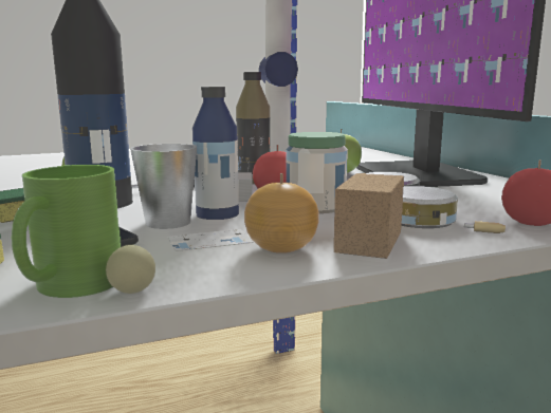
Along the viewing direction, how far away is the box at 368,214, in centimetres?
Along the camera's viewing axis, the box at 368,214 is 50.0cm out.
I'd like to know which is nearer the camera: the bottle at 252,123 or the spot at pixel 202,113.
Between the bottle at 252,123 and the spot at pixel 202,113, the one closer to the camera is the spot at pixel 202,113.
Which of these two is further from the camera: the spot at pixel 464,52, the plug at 487,227?
When the spot at pixel 464,52 and the plug at 487,227 are compared by camera distance, the farther is the spot at pixel 464,52.
Does the spot at pixel 525,166 sit beyond the 38cm mark from the camera?
yes
